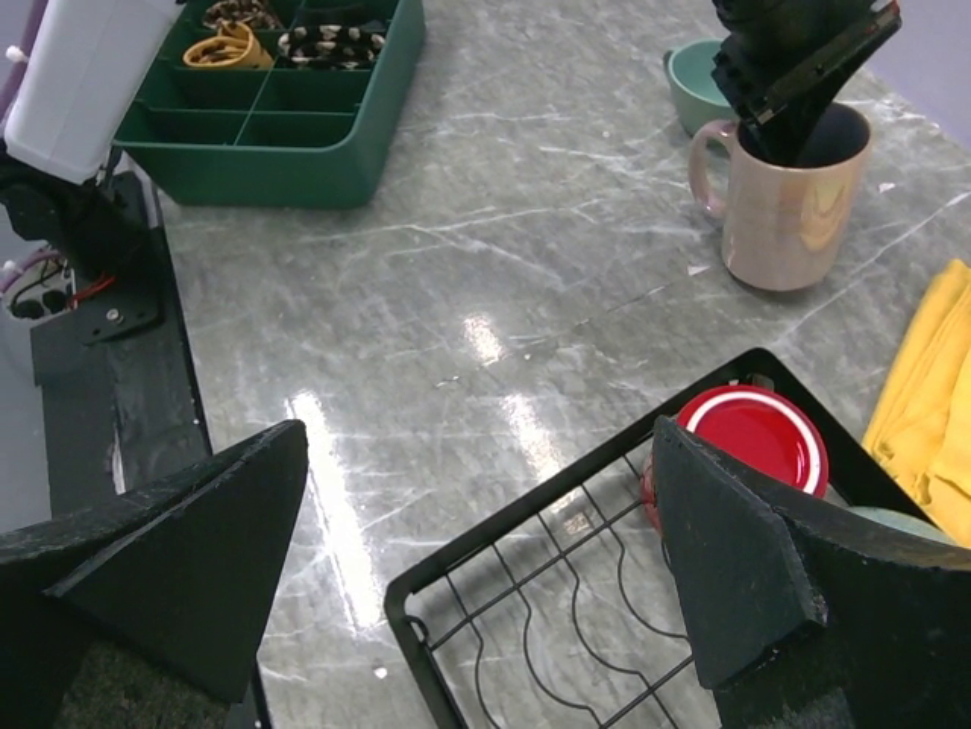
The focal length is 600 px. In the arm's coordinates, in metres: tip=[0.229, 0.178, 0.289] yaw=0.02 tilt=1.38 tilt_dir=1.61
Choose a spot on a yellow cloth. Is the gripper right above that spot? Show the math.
Yellow cloth: pixel (918, 433)
Where the gripper would land: (525, 588)
Error right in the picture ≈ 0.262 m
Error up in the picture ≈ 0.093 m
Picture right, in the arm's axes = (cos(yaw), sin(yaw)) = (cos(0.02), sin(0.02)) = (1.000, 0.020)
Picture up, in the arm's axes = (-sin(yaw), cos(yaw)) = (-0.020, 1.000)
Move = error right × picture right + error up × picture up = 0.262 × (1.000, 0.020) + 0.093 × (-0.020, 1.000) = (0.260, 0.098) m
Goal = tip + move = (0.229, 0.178) + (0.260, 0.098) = (0.489, 0.276) m
Length of the move = √(0.260² + 0.098²) = 0.278 m
Lined up (within 0.02 m)? 0.278 ≥ 0.02, so no
